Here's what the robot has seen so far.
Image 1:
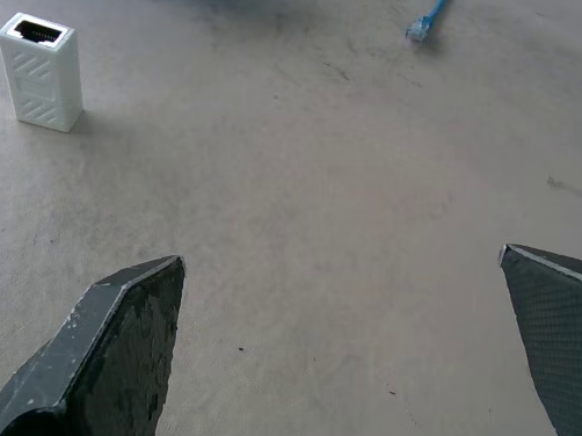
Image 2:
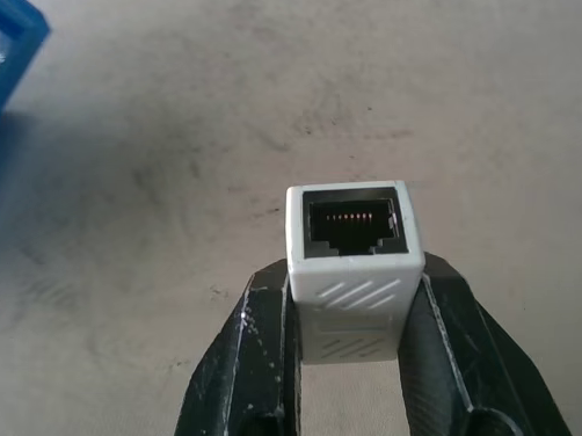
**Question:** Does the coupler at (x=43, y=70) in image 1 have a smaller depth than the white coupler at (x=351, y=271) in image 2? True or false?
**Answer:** false

